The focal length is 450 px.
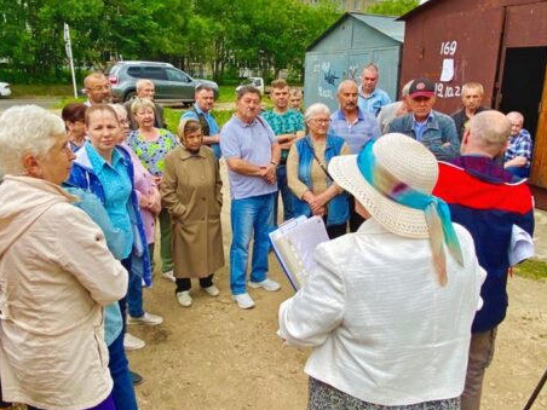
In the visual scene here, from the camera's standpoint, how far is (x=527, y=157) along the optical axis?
14.8ft

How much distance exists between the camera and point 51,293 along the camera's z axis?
1.66 m

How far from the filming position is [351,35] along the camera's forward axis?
1199cm

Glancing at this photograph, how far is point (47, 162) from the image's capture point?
68.3 inches

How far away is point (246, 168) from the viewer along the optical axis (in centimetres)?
390

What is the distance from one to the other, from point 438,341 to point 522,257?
0.91 metres

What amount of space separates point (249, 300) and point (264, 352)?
2.27 ft

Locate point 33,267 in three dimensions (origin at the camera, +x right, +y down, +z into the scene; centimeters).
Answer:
(-86, 22, 160)

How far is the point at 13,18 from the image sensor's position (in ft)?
80.1

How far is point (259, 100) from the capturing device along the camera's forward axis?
12.7 feet

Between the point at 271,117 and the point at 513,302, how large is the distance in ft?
9.76

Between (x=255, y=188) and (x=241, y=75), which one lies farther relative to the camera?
(x=241, y=75)

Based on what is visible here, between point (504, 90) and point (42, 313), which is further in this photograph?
point (504, 90)

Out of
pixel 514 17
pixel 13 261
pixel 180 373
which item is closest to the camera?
pixel 13 261

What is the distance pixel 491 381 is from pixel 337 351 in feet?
7.00

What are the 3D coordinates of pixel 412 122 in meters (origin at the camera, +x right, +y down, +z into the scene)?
(1.32, -0.79, 4.29)

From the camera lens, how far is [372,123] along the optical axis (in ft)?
14.9

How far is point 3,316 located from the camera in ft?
5.73

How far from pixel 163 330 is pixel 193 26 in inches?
1172

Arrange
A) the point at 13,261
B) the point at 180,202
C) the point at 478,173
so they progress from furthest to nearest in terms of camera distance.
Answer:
the point at 180,202 > the point at 478,173 > the point at 13,261

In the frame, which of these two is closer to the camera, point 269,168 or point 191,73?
point 269,168

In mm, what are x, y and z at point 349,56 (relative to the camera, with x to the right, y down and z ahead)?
(2042, -4045, 12048)

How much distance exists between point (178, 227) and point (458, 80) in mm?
5756
